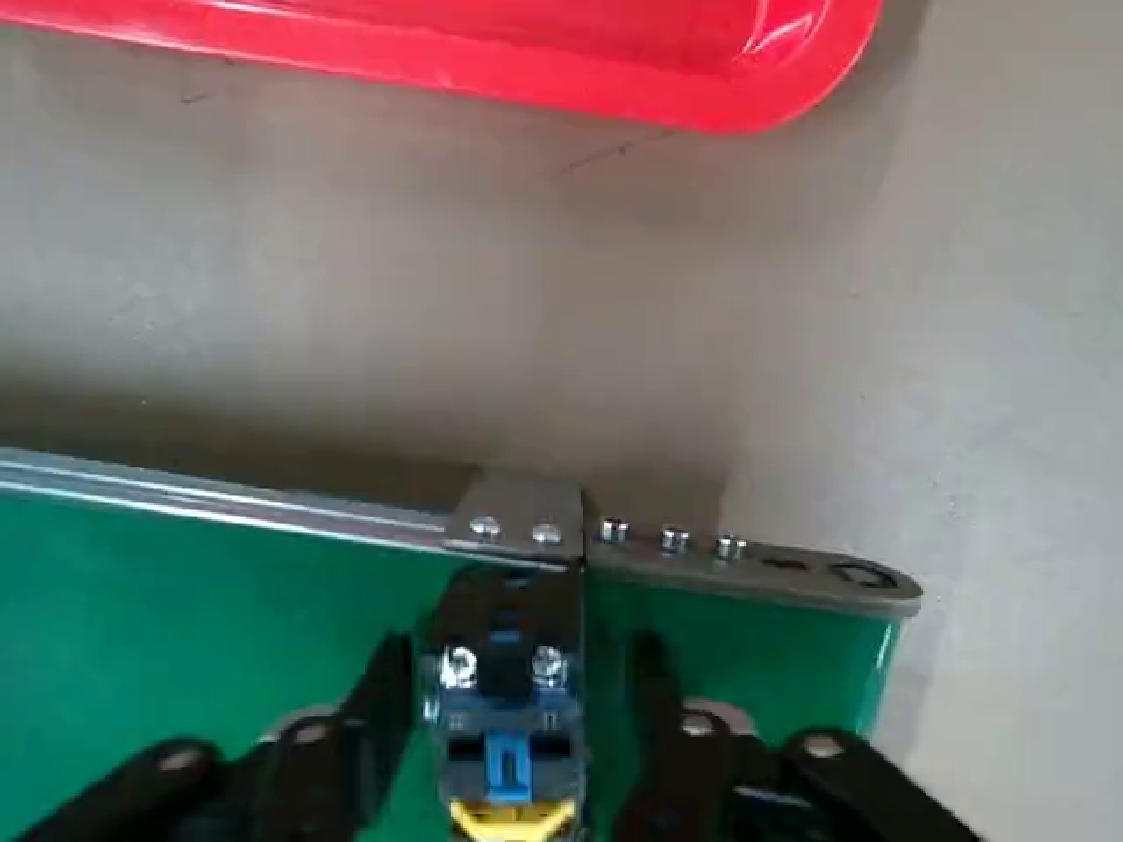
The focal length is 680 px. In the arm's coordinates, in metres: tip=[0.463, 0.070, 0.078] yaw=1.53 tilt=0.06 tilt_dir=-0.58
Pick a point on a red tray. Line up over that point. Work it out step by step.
Red tray: pixel (750, 69)
Where the gripper would land: (526, 662)
Error right in the image ≈ 0.057 m
Error up in the image ≈ 0.143 m
Image right, in the arm's axes = (cos(yaw), sin(yaw)) = (cos(1.53), sin(1.53)) = (0.041, 0.999)
Image up, in the arm's axes = (-sin(yaw), cos(yaw)) = (-0.999, 0.041)
Move = error right × image right + error up × image up = 0.057 × (0.041, 0.999) + 0.143 × (-0.999, 0.041) = (-0.141, 0.063) m
Goal = tip + move = (0.463, 0.070) + (-0.141, 0.063) = (0.322, 0.133) m
Distance to move = √((-0.141)² + 0.063²) = 0.154 m
Already lined up (within 0.02 m)? 0.154 ≥ 0.02, so no
